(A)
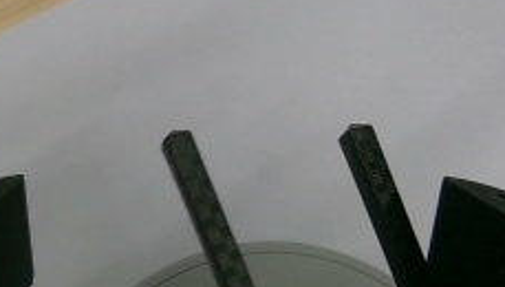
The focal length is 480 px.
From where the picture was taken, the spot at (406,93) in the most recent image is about 211 mm away.
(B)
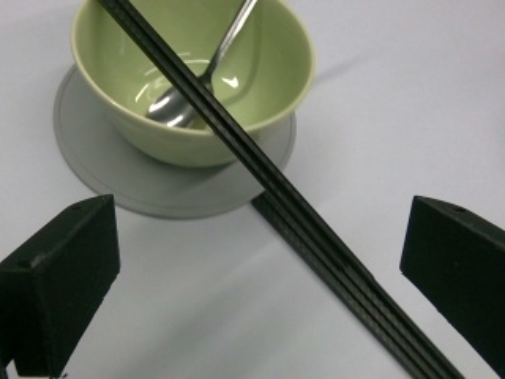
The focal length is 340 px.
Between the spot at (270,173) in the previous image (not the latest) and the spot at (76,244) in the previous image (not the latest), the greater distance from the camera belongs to the spot at (270,173) in the previous image (not the latest).
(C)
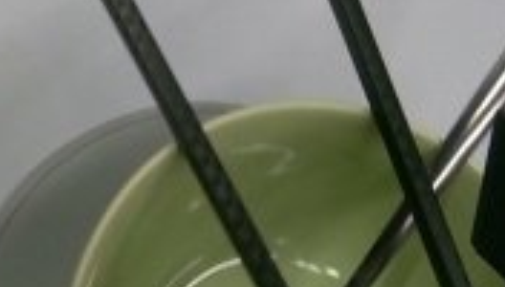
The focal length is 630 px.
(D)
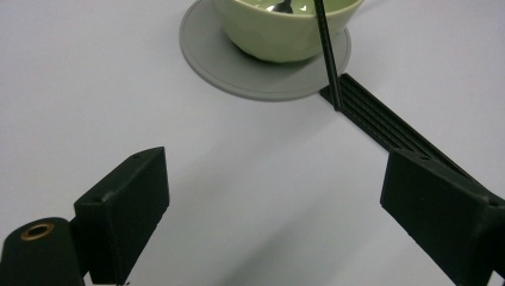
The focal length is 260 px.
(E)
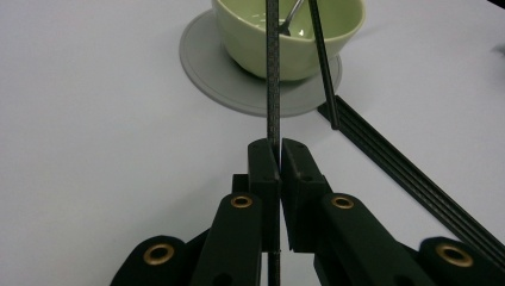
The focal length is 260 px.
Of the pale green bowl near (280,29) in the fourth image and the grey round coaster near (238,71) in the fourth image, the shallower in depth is the pale green bowl.
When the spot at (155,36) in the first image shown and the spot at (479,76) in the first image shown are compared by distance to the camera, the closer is the spot at (155,36) in the first image shown.
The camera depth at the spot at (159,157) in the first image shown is 173 mm.
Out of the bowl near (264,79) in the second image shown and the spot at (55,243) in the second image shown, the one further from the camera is the bowl near (264,79) in the second image shown.
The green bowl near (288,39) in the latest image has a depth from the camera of 165 mm.
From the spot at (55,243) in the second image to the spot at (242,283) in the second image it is 134 mm.
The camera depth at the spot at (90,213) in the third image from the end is 193 mm.
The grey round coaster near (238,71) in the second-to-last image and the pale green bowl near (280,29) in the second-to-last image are 61 mm apart.
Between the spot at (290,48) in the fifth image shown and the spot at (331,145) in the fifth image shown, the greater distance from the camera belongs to the spot at (331,145) in the fifth image shown.
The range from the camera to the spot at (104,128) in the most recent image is 189 mm.
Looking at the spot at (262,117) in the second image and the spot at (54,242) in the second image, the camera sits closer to the spot at (54,242) in the second image.
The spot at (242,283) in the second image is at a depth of 188 mm.
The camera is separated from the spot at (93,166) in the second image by 195 mm.
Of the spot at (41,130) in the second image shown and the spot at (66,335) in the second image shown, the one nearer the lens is the spot at (66,335) in the second image shown.
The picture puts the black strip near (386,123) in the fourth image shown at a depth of 202 mm.
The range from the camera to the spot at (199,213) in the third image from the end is 167 mm.
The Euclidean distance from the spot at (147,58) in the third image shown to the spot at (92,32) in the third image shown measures 93 mm.
